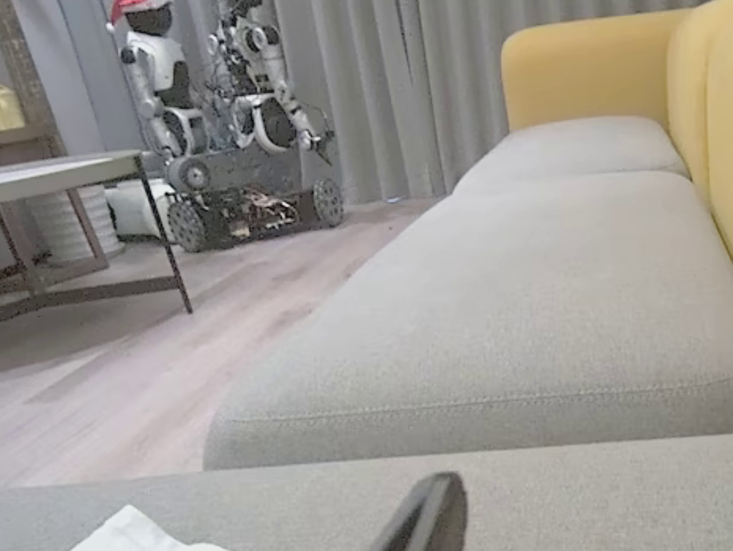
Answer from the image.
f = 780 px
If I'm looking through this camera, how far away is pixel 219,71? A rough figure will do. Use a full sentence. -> The camera depth at pixel 219,71 is 380 cm.
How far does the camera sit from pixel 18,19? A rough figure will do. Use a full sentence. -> Pixel 18,19 has a depth from the camera of 368 cm.
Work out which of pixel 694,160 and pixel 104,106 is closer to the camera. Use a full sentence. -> Of pixel 694,160 and pixel 104,106, the lower depth value goes to pixel 694,160.
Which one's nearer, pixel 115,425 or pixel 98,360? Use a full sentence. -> Of pixel 115,425 and pixel 98,360, the one in front from the camera's view is pixel 115,425.
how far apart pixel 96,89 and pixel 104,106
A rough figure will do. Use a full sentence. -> The real-world distance between pixel 96,89 and pixel 104,106 is approximately 8 cm.
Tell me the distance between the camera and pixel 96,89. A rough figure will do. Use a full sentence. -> The z-distance from the camera to pixel 96,89 is 442 cm.
